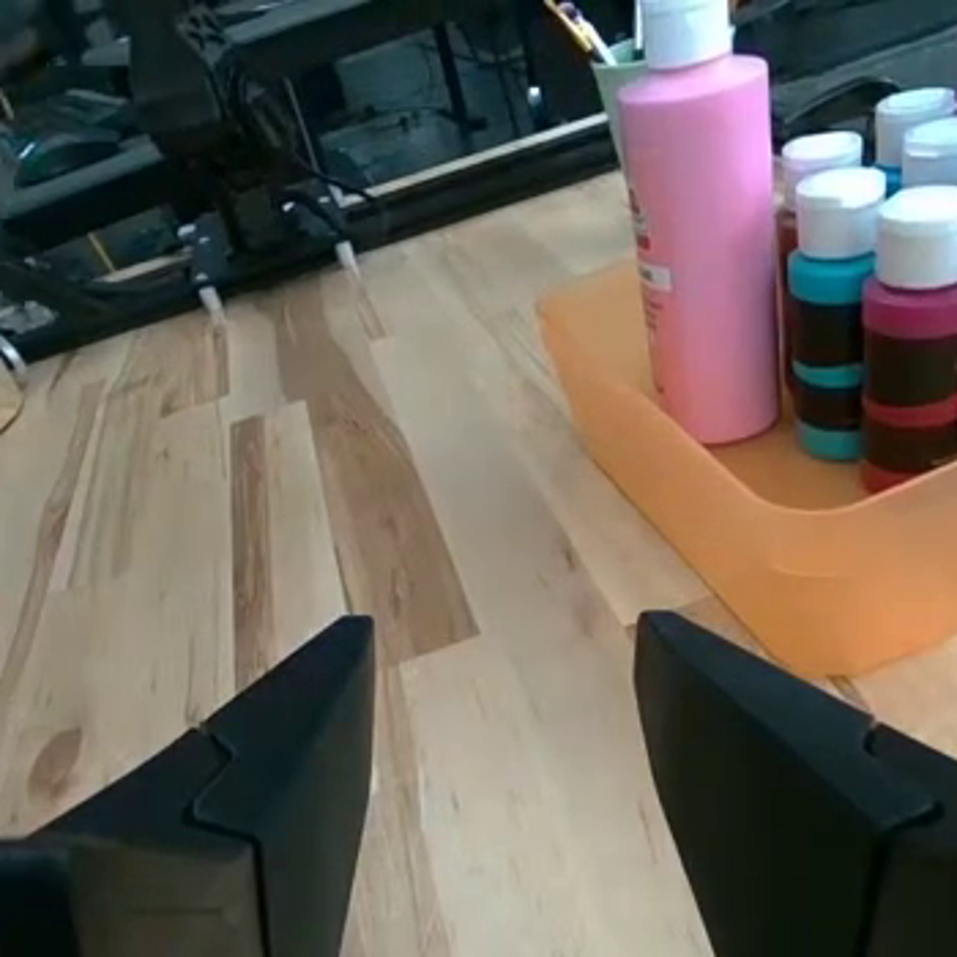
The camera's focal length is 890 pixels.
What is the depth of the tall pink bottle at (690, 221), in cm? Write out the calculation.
Actual span ≈ 4.7 cm
Edge pixels: (635, 224), (772, 218)
Apparent span = √((772 - 635)² + (224 - 218)²) = 137 px
Distance = focal length × actual span / apparent span = 890 × 4.7 / 137 = 30.5 cm
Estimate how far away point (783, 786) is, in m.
0.070
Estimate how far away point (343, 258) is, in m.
0.662
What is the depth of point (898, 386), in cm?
27.6
